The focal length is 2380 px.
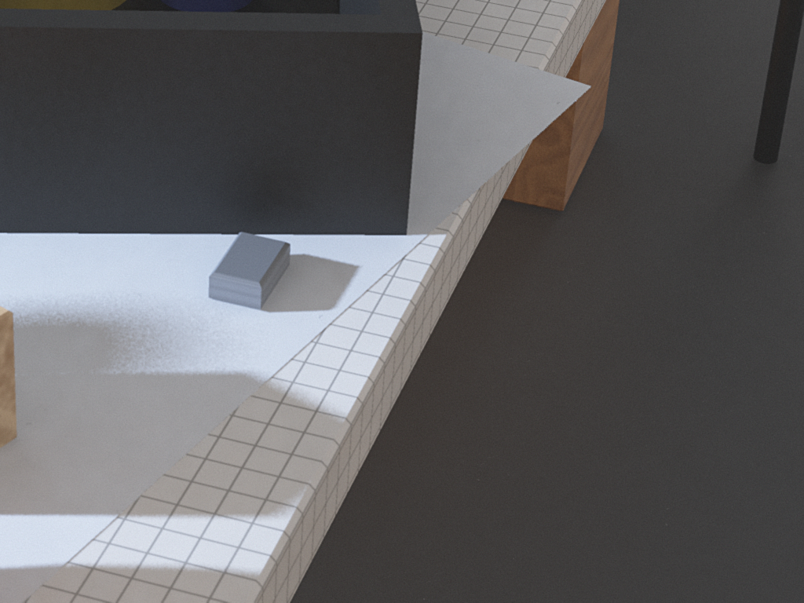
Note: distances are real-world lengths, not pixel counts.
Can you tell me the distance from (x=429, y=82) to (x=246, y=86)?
13.8cm

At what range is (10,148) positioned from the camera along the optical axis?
0.752m

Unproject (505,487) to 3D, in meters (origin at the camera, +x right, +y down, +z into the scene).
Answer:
(0.095, 0.172, 2.194)

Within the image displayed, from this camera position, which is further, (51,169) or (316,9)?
(316,9)

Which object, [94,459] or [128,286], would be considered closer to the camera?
[94,459]

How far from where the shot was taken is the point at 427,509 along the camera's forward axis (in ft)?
7.086

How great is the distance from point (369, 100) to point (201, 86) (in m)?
0.053

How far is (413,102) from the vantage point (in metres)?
0.757

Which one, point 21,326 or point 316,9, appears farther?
point 316,9

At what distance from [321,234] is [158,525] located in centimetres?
15.8

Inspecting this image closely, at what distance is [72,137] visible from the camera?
0.752 metres

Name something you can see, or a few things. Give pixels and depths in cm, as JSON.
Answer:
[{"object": "block", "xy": [249, 271], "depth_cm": 74.2}]

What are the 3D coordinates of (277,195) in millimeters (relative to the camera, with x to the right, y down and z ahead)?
(-40, -34, 771)

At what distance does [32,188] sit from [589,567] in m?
1.403

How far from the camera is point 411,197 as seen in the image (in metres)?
0.805

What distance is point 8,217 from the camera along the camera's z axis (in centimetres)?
76.7

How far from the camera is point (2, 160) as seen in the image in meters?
0.755

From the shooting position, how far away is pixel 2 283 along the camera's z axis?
74.6 cm
